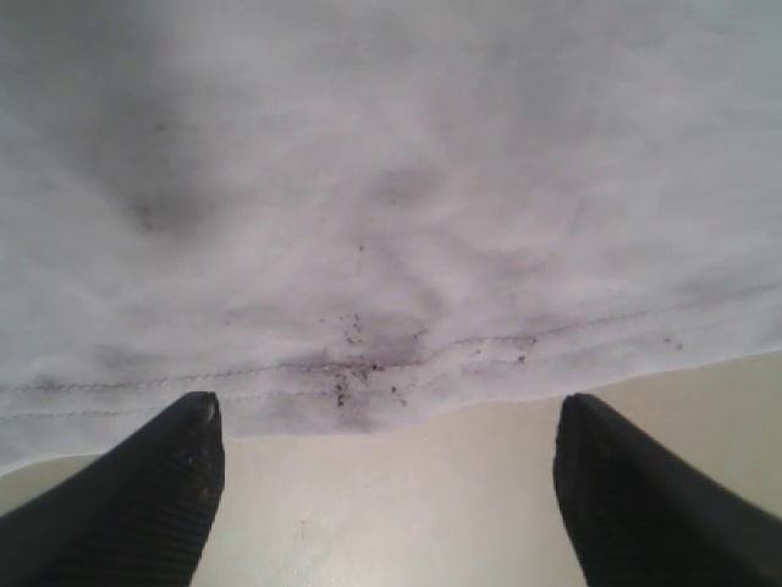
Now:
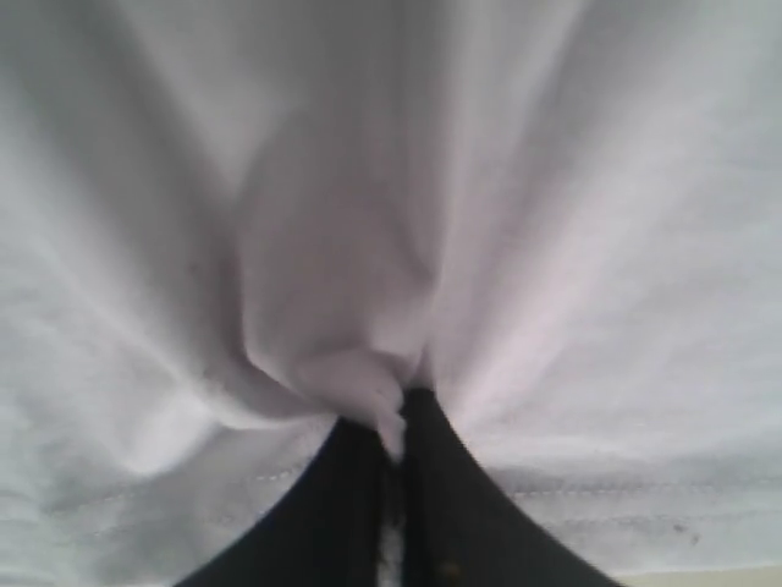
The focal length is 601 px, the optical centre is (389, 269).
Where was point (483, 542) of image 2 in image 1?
on the gripper
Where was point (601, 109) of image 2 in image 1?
out of view
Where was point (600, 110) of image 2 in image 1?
out of view
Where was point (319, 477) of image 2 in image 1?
on the gripper
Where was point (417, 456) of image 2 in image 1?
on the gripper
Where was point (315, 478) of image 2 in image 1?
on the gripper
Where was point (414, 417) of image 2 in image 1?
on the gripper
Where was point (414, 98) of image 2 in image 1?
out of view
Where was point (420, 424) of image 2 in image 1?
on the gripper
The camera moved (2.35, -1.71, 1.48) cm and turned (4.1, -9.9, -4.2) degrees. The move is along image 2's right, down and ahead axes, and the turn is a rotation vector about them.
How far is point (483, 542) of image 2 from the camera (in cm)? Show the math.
Same point in image 1: it moves with the camera, so can't triangulate
Depth by eye ≈ 6.9 cm
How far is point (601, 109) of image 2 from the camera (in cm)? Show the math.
Same point in image 1: out of view, so can't triangulate
Depth by eye ≈ 10.1 cm
